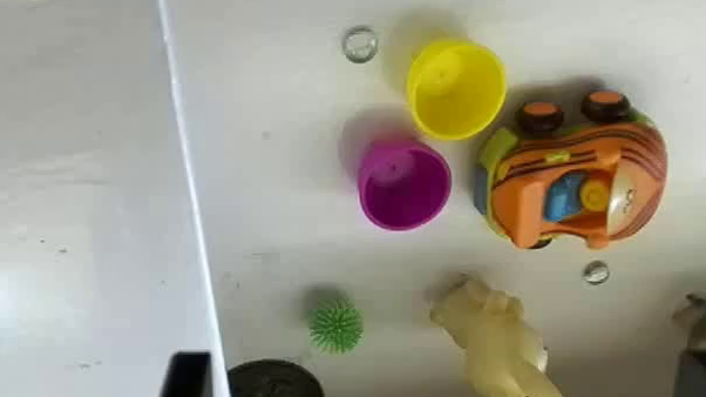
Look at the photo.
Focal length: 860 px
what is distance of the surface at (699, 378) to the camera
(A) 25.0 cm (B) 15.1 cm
B
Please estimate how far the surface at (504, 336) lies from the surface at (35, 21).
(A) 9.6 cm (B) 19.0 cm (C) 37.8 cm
C
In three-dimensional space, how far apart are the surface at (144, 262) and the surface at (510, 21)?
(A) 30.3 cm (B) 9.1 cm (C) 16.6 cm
A
